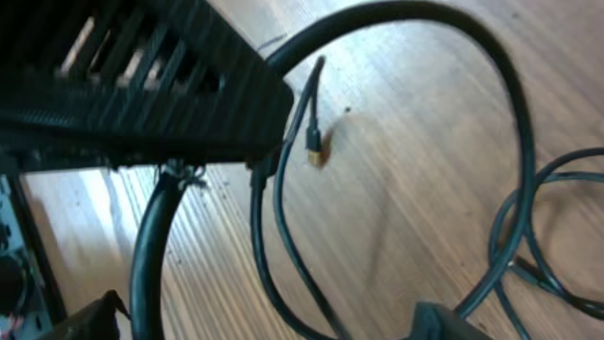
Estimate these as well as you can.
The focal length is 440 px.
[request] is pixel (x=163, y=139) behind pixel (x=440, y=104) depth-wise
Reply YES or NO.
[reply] NO
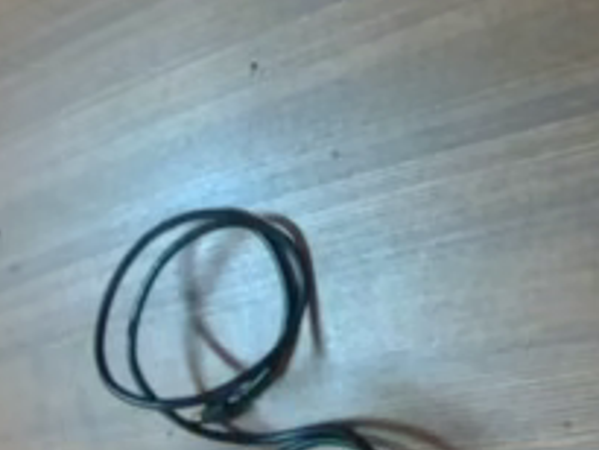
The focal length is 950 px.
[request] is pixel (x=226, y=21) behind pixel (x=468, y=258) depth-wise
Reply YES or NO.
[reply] YES
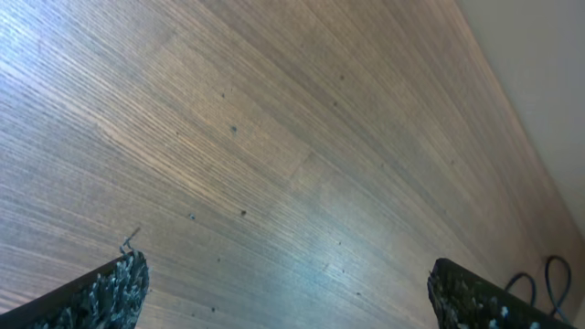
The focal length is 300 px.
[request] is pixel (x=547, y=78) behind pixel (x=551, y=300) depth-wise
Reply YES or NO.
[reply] NO
